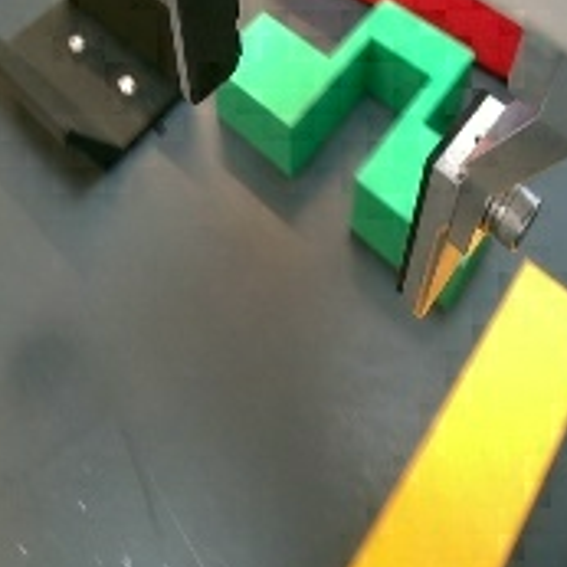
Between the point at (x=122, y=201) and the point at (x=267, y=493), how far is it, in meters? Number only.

0.147

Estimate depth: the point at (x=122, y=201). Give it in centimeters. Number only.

28.5

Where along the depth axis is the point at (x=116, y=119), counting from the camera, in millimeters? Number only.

304

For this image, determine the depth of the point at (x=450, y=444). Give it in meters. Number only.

0.186

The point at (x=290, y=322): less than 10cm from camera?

no

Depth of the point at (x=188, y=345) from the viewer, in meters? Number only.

0.246

